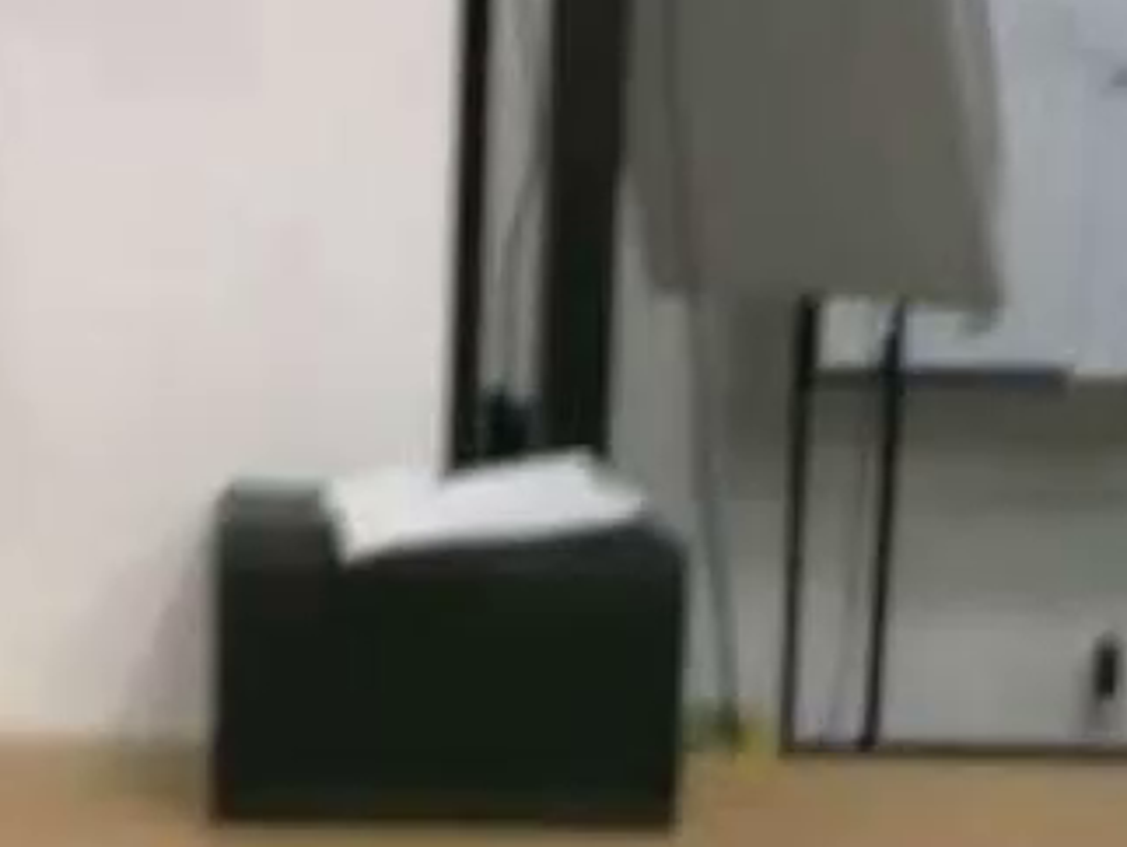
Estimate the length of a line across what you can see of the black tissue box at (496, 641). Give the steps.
Physical size: about 20.4 cm
Edge pixels: (212, 636), (688, 645)
Size in the image = sqrt((688 - 212)^2 + (645 - 636)^2) = 476 px
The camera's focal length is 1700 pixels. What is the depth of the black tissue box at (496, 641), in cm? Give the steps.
Depth = focal length * physical size / size in the image = 1700 * 20.4 / 476 = 72.9 cm
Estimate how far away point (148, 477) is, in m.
0.83
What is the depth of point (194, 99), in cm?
81.2
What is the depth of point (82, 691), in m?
0.84
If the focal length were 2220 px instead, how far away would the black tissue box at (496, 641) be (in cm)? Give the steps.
Depth = focal length * physical size / size in the image = 2220 * 20.4 / 476 = 95.1 cm
